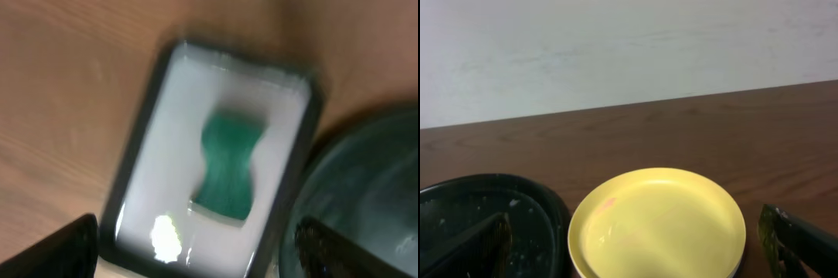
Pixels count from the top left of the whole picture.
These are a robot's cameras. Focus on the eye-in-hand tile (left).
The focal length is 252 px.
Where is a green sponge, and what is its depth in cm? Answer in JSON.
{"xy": [230, 165], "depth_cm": 28.4}
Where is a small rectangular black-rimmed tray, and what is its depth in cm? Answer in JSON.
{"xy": [142, 154], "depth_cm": 31.5}
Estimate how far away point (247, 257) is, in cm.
30.0
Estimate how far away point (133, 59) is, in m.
0.328
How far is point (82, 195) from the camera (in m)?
0.323
